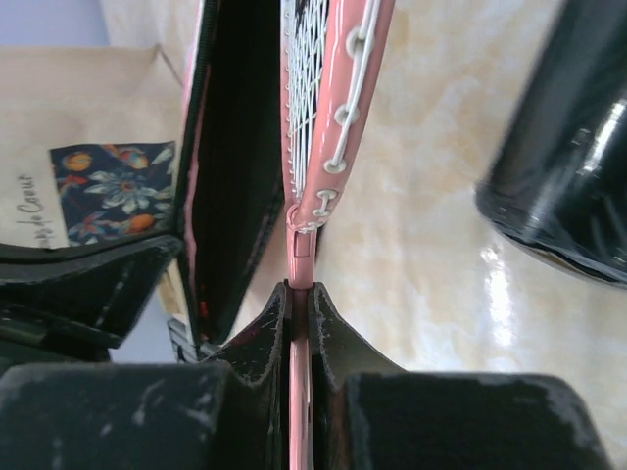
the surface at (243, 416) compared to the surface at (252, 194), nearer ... the surface at (243, 416)
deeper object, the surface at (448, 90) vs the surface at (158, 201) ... the surface at (158, 201)
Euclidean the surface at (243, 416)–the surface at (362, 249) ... 228 mm
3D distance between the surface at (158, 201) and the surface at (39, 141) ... 159 mm
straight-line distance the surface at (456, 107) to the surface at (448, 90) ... 9 mm
